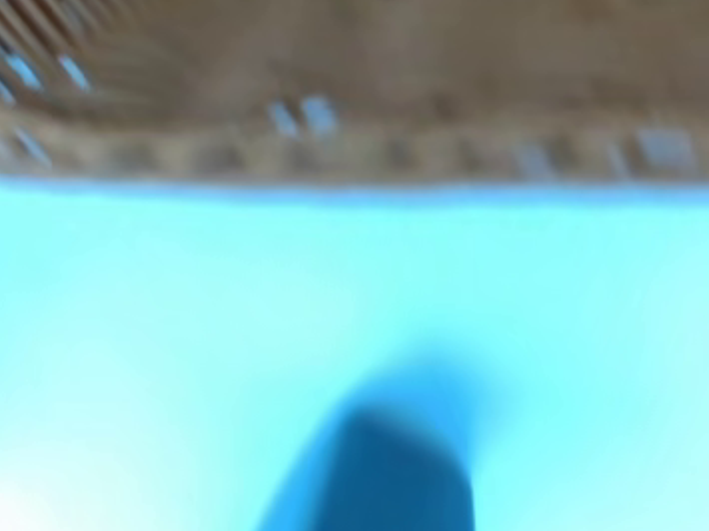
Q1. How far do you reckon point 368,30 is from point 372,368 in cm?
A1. 7.9 centimeters.

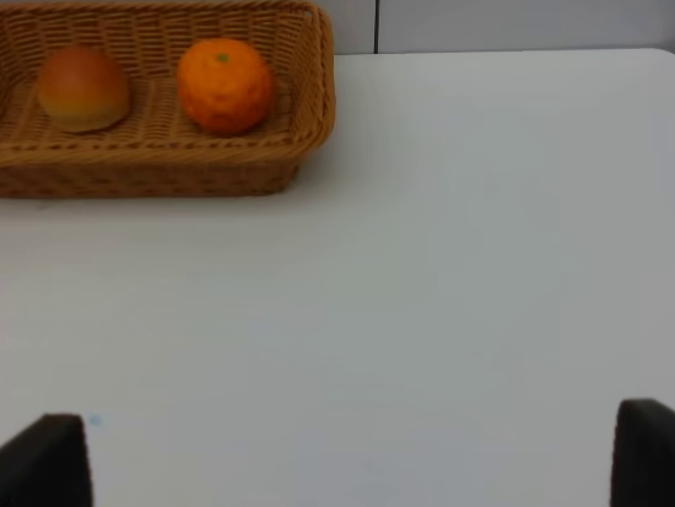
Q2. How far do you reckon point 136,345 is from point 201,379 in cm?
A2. 5.0 centimeters.

